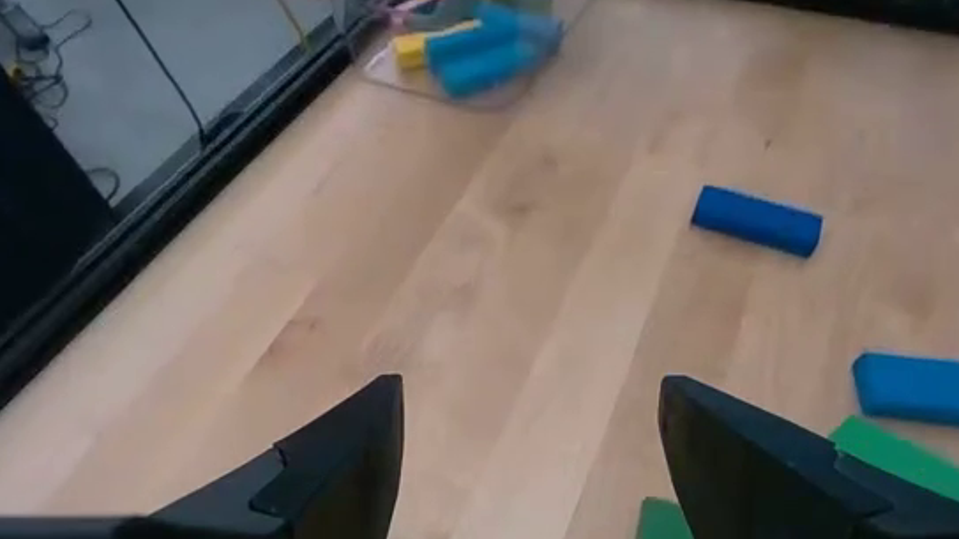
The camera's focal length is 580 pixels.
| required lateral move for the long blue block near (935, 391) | right |
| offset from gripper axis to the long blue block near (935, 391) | right: 8.2 inches and down: 2.9 inches |
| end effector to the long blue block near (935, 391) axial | 5.8 inches |
